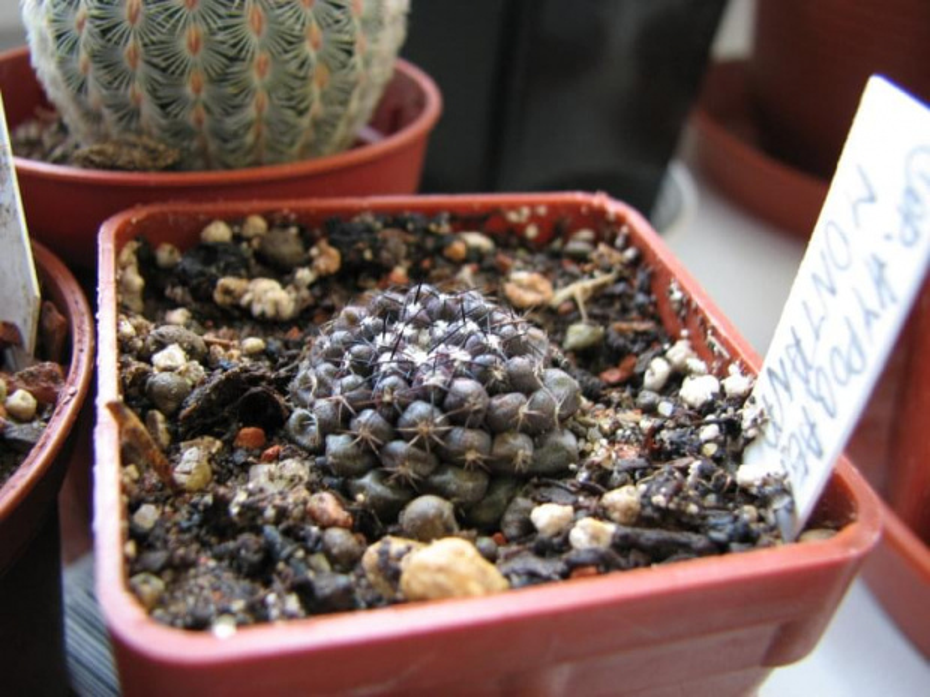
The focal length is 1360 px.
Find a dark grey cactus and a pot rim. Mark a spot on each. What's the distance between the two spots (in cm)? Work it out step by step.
Dark grey cactus: pixel (432, 399), depth ≈ 11.4 cm
Pot rim: pixel (431, 612), depth ≈ 9.7 cm
Offset in the image plane ≈ 1.5 cm
Depth offset = 11.4 - 9.7 = 1.7 cm
Straight-line distance = sqrt(offset in the image plane^2 + depth offset^2) = sqrt(1.5^2 + 1.7^2) = 2.3 cm
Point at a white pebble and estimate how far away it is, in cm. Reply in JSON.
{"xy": [449, 571], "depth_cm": 10.3}
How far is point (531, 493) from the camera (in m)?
0.118
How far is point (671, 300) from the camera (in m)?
0.143
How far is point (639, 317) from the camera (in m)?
0.148
